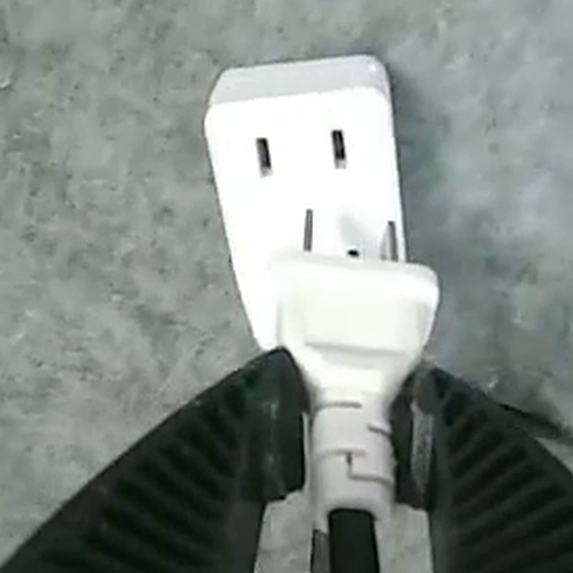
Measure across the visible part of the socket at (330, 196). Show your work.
Physical span ≈ 3.0 cm
Opposite edges: (222, 212), (399, 186)
Span in pixels = √((399 − 222)² + (212 − 186)²) = 179 px
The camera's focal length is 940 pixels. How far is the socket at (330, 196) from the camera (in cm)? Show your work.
Distance = focal length × physical span / span in pixels = 940 × 3.0 / 179 = 15.8 cm
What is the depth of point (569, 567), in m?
0.09
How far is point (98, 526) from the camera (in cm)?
9.5
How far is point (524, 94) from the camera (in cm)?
17.0
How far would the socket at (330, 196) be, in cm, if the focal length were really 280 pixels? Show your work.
Distance = focal length × physical span / span in pixels = 280 × 3.0 / 179 = 4.7 cm
